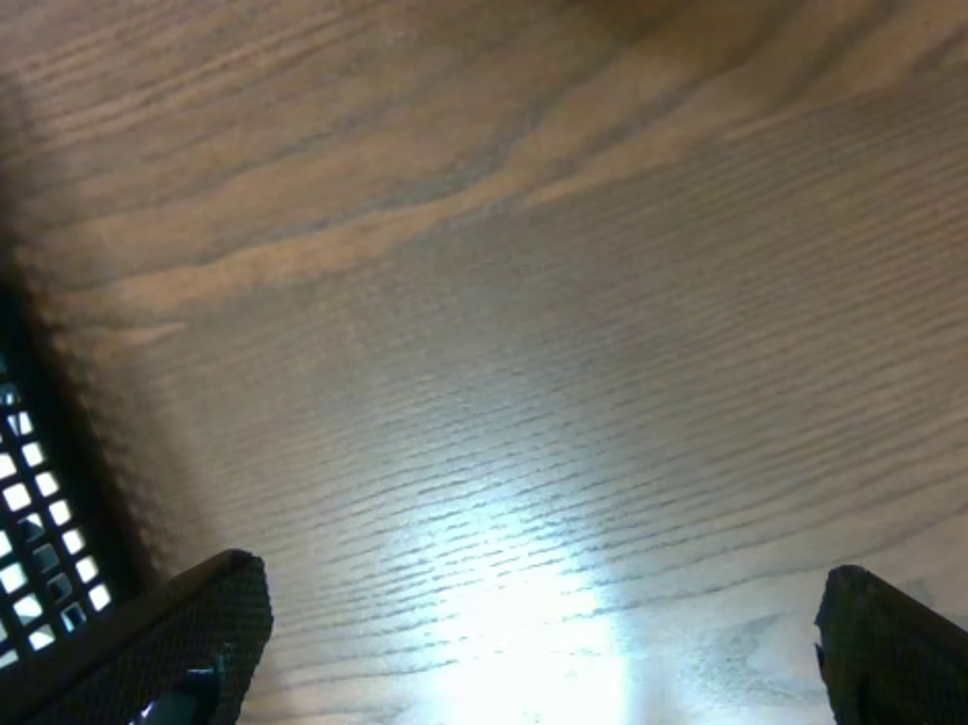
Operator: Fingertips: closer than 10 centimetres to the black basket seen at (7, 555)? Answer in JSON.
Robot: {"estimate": false}
